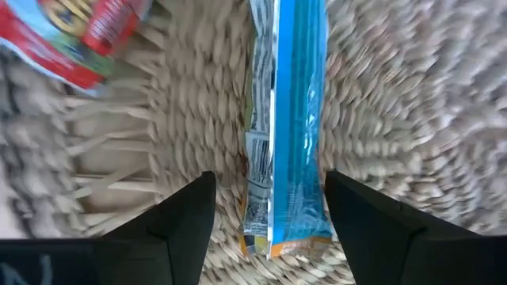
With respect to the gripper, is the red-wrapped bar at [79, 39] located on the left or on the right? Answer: left
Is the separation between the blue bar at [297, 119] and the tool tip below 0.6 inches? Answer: no
